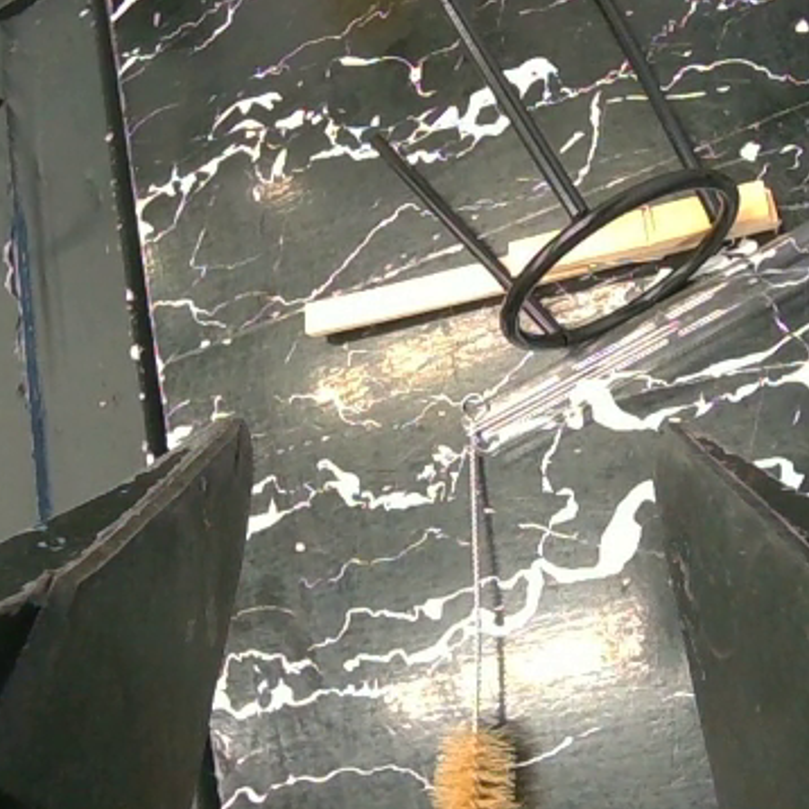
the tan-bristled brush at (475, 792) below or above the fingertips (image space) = below
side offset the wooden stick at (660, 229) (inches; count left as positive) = -2.7
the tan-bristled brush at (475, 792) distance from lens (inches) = 10.8
